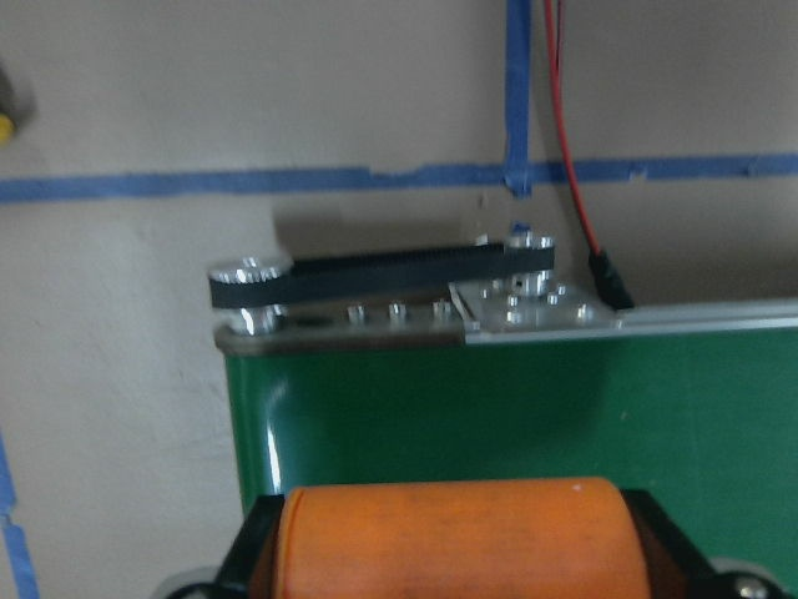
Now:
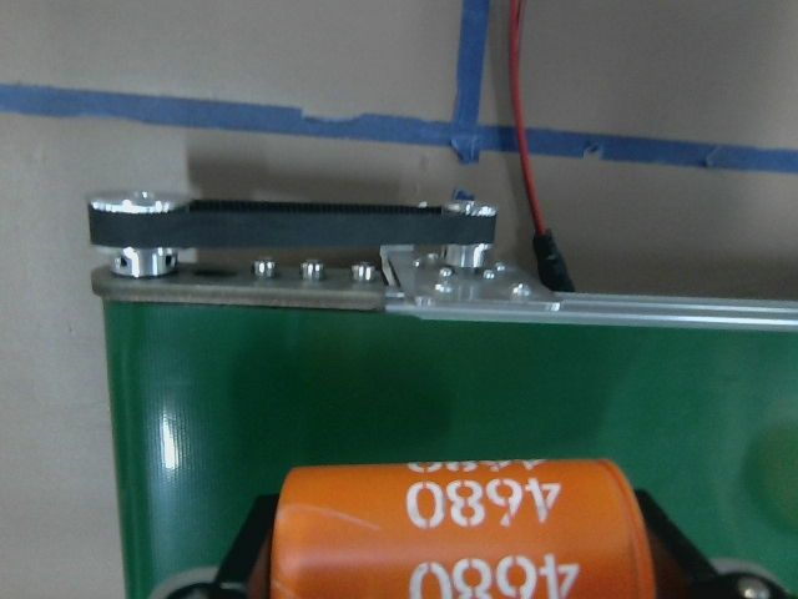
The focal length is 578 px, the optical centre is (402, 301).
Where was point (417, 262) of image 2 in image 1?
[484, 293]
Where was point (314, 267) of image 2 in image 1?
[399, 309]
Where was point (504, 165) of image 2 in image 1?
[555, 195]
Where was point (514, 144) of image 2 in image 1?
[563, 176]
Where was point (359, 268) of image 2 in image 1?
[438, 306]
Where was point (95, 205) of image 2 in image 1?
[216, 277]
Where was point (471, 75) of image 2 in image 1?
[518, 119]
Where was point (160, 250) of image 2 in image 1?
[268, 307]
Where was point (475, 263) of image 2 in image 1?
[539, 290]
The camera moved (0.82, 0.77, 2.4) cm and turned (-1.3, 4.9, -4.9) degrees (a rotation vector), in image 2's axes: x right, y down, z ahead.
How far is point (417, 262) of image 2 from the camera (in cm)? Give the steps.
Same point in image 1: (484, 293)
Lens distortion: small
With the camera's turn undone = (484, 293) rotated by (1.3, -4.9, 4.9) degrees = (435, 285)
Parallax in y = 285 − 262 = 23 px
Pixels from centre = 285 − 301 = -16 px
Depth = (focal length × move down − pixels from centre × move ahead) / parallax = (578 × 0.77 − (-16) × 2.4) / 23 = (445.06 − (-38.4)) / 23 = 483.46 / 23 = 21.0 cm
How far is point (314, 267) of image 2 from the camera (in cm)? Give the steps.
Same point in image 1: (399, 309)
Lens distortion: small
With the camera's turn undone = (399, 309) rotated by (1.3, -4.9, 4.9) degrees = (349, 293)
Parallax in x = 349 − 314 = 35 px
Pixels from centre = 349 − 402 = -53 px
Depth = (focal length × move right − pixels from centre × move ahead) / parallax = (578 × 0.82 − (-53) × 2.4) / 35 = (473.96 − (-127.2)) / 35 = 601.16 / 35 = 17.2 cm
